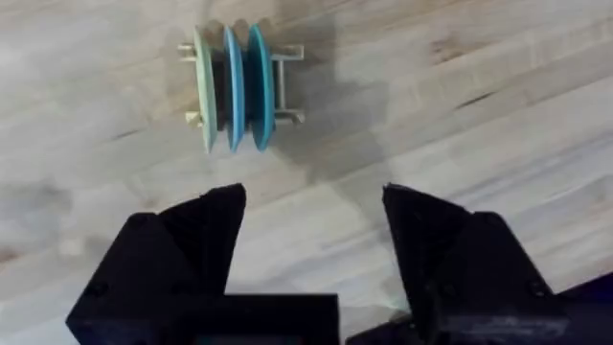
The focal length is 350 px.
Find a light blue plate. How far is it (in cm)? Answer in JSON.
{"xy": [235, 77], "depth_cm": 27.5}
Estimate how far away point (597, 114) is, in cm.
45.9
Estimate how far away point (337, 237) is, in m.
0.458
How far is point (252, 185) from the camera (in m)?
0.420
